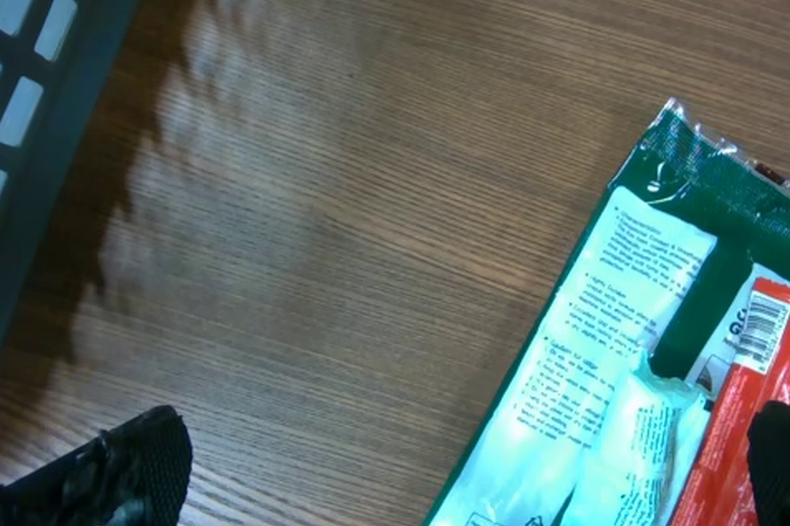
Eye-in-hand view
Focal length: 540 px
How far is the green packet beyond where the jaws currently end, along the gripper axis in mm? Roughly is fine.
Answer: 154 mm
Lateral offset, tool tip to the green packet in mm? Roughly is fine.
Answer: Right: 105 mm
